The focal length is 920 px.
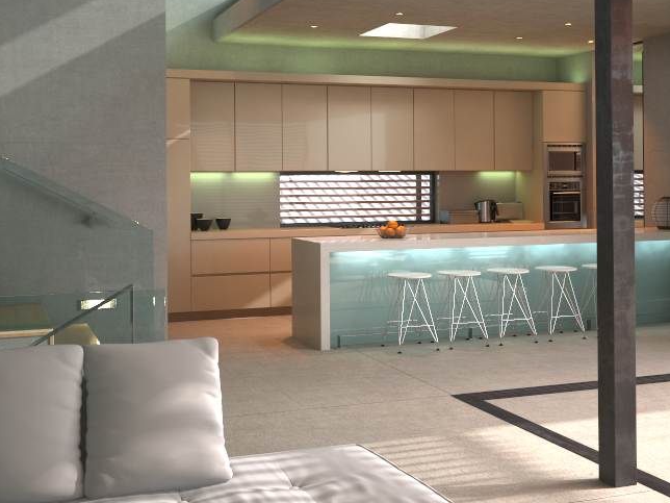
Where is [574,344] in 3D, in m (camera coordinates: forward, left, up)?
(8.02, -2.07, -0.79)

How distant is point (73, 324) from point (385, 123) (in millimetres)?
7004

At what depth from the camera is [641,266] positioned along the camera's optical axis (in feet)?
29.8

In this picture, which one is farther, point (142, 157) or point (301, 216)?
point (301, 216)

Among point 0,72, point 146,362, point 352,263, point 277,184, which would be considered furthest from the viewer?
point 277,184

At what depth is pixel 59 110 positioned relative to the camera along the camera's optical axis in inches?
272

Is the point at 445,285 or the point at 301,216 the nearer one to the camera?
the point at 445,285

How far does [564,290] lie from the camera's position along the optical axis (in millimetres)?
8790

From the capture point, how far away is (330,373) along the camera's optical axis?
6887mm

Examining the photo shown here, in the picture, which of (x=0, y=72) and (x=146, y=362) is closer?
(x=146, y=362)

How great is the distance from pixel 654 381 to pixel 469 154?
4.65 meters

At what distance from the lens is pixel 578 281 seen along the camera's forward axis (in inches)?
348

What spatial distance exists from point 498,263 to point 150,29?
377 cm

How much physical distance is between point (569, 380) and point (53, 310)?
13.4 feet

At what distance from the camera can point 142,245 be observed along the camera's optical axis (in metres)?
5.89

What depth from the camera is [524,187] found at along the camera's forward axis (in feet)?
36.8

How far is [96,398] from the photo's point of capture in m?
3.12

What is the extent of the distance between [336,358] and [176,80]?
354 centimetres

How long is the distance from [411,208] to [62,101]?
517 centimetres

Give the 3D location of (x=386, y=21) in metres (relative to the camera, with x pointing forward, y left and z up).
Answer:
(8.69, -0.50, 2.21)

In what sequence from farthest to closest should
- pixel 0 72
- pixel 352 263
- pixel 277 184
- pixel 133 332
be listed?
pixel 277 184, pixel 352 263, pixel 0 72, pixel 133 332

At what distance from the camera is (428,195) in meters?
11.2

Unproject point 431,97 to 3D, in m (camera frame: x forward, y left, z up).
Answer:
(10.48, -1.11, 1.77)
